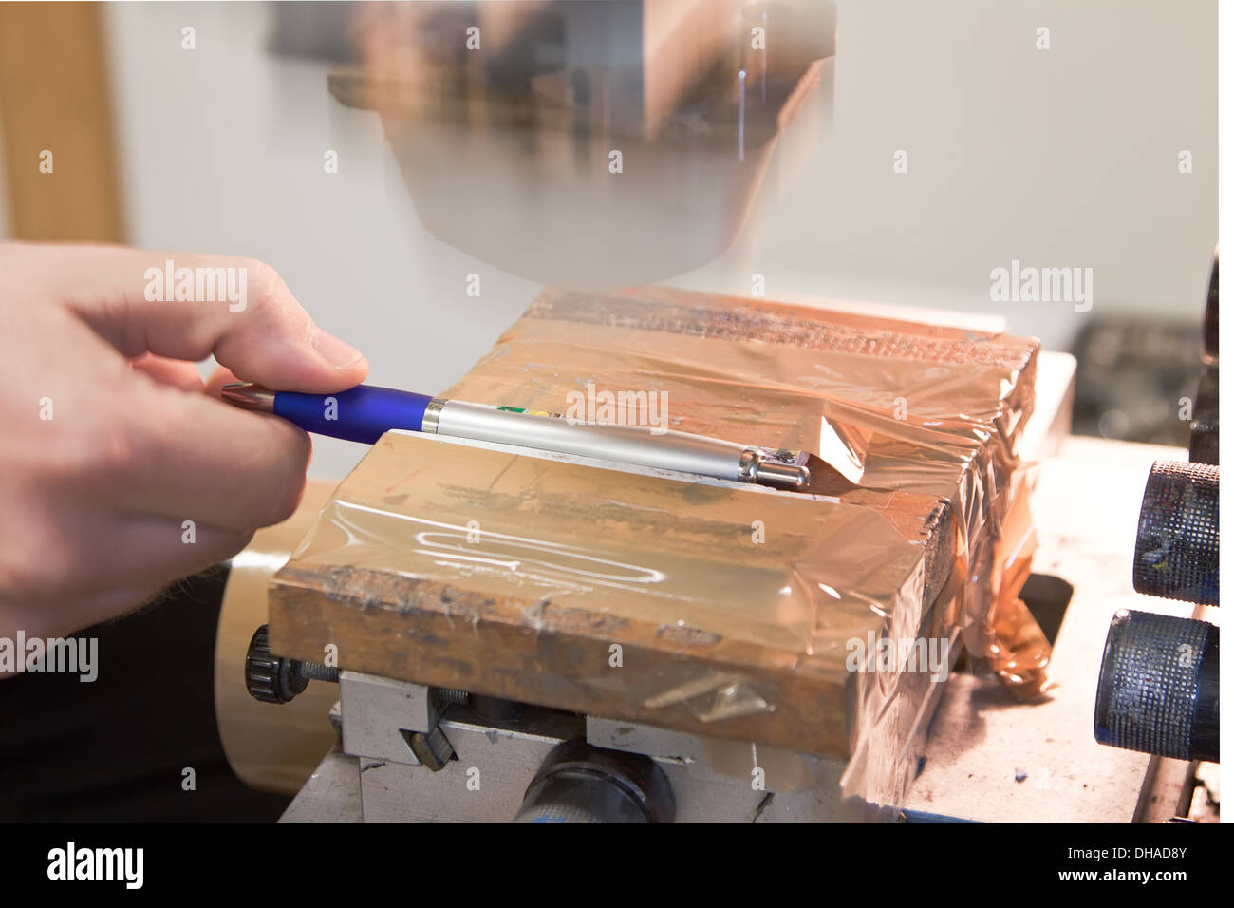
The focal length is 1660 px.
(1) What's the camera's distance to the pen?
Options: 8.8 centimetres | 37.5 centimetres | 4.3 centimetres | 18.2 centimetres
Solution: 37.5 centimetres
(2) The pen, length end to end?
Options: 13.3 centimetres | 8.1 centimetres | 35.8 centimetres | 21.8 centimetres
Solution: 13.3 centimetres
